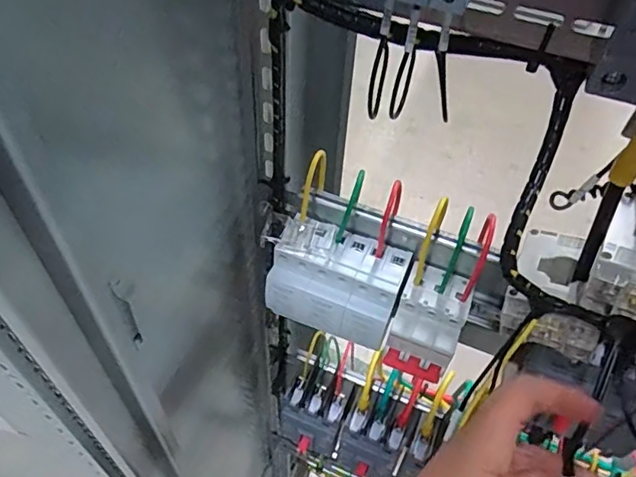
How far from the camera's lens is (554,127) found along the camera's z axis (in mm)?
316

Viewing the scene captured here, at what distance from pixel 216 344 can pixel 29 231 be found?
13.47 inches

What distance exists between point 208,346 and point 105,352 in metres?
0.209

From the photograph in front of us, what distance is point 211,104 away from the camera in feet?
1.375

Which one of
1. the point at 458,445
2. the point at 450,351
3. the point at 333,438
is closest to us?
the point at 458,445

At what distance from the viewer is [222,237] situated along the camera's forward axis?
48.8 centimetres

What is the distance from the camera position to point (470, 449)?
0.272 meters

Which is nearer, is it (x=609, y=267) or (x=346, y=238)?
(x=609, y=267)

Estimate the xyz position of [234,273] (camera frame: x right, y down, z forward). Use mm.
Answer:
(-85, 36, 539)

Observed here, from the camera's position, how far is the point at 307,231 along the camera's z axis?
0.459 m

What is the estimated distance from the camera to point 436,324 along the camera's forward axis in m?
0.433

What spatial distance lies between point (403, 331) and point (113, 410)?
0.739 feet

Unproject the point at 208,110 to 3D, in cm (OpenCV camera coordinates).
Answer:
(-8.7, -10.0, 41.9)

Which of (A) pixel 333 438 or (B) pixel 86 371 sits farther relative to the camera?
(A) pixel 333 438

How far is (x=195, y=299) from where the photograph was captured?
478mm

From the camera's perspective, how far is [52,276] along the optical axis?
266 millimetres

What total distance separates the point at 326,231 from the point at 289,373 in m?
0.333

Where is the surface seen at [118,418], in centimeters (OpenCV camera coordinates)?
(-14.3, 12.9, 38.0)

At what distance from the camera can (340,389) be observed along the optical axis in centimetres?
65.8

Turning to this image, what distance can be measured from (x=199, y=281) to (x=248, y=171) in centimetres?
11.0

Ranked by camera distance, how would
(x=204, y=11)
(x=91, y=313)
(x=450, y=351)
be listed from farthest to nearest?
1. (x=450, y=351)
2. (x=204, y=11)
3. (x=91, y=313)

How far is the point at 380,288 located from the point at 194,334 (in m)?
0.186
